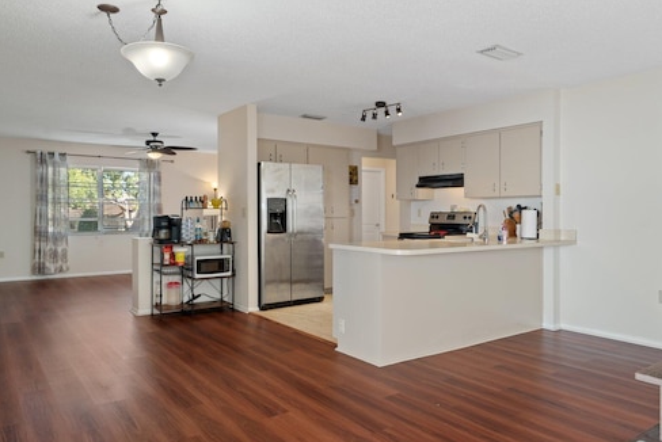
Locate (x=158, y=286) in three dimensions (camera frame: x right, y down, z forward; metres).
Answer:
(-2.22, 0.85, 6.28)

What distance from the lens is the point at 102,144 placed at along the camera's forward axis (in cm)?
990

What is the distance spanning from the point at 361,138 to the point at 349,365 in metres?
4.54

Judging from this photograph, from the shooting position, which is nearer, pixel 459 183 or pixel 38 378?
pixel 38 378

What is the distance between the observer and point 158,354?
14.2ft

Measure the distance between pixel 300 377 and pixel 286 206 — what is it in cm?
325

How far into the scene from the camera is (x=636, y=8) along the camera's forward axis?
3181mm

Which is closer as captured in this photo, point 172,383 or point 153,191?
point 172,383

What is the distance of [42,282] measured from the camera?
8.99 metres

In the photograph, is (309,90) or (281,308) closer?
(309,90)

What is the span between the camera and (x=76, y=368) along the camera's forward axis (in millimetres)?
3942

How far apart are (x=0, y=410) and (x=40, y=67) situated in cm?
315

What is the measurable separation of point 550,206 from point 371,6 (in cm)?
320

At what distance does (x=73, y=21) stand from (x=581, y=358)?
188 inches

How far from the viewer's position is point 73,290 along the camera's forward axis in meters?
8.05

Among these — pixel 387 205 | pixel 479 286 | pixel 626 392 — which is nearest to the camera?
pixel 626 392

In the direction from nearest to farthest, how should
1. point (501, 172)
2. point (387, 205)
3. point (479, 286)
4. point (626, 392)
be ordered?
point (626, 392) < point (479, 286) < point (501, 172) < point (387, 205)

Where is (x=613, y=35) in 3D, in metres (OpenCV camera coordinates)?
(2.13, -1.39, 3.65)

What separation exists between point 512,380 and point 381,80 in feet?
10.2

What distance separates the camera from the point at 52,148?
953 centimetres

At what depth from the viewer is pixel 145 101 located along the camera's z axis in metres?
6.02

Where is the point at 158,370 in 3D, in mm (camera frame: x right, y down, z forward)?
(-1370, 1190, 3866)

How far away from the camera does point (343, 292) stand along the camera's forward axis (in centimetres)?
435
